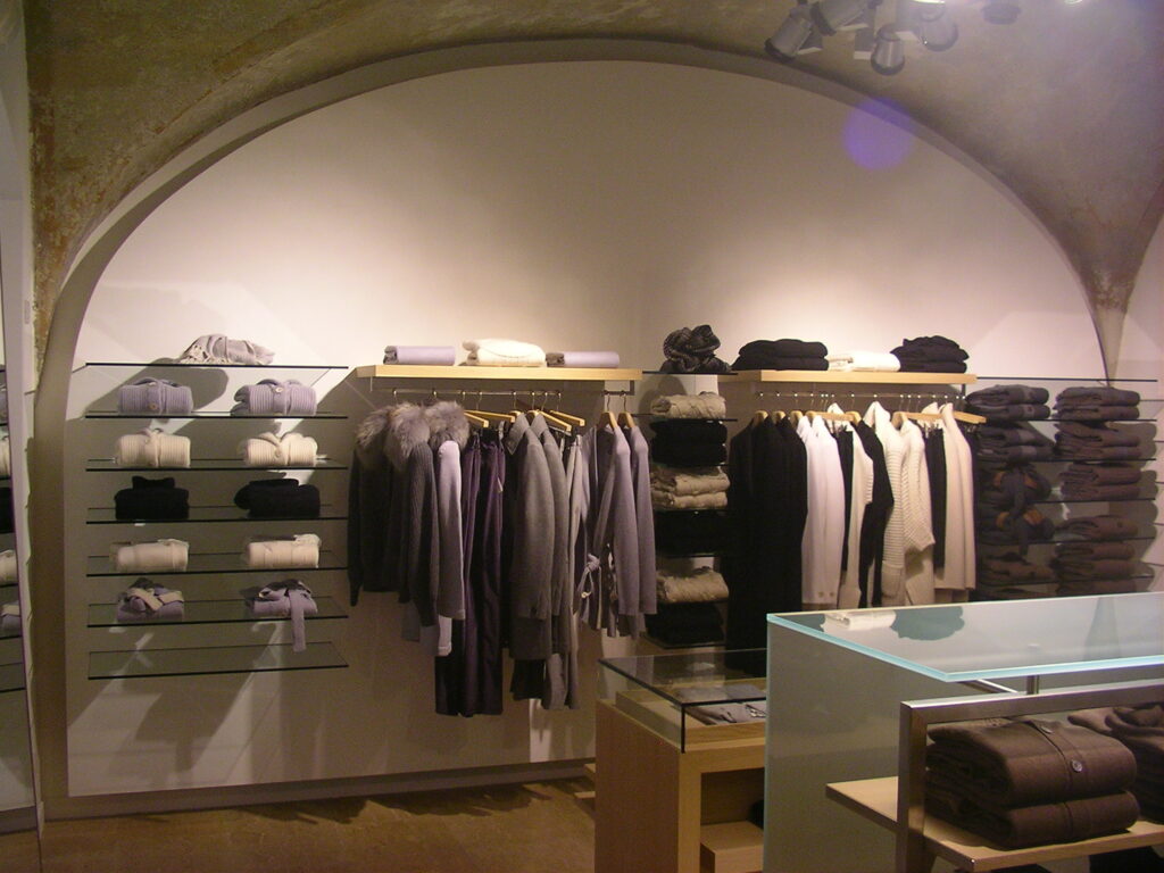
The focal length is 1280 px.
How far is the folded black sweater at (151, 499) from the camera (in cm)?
423.9
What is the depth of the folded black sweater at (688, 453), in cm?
503.8
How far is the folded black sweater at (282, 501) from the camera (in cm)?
459.0
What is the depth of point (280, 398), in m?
4.327
